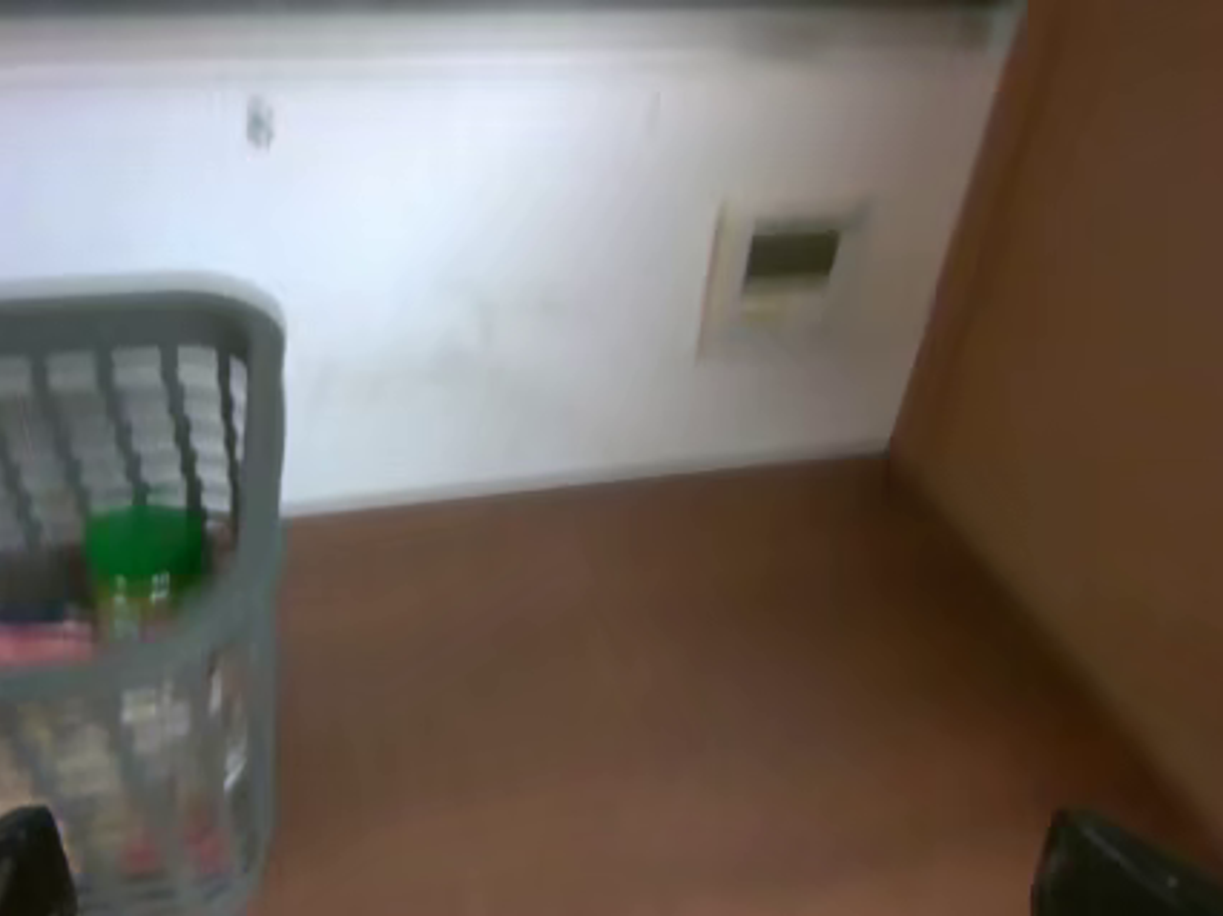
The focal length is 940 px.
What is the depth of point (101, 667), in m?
0.34
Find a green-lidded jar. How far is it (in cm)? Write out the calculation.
Position in the image: (144, 541)
Edges: (89, 579), (205, 560)
Span in the image = sqrt((205 - 89)^2 + (579 - 560)^2) = 118 px
Real span: about 7.0 cm
Depth = focal length * real span / span in the image = 940 * 7.0 / 118 = 55.8 cm
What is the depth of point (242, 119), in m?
0.61
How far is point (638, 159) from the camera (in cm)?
69.5
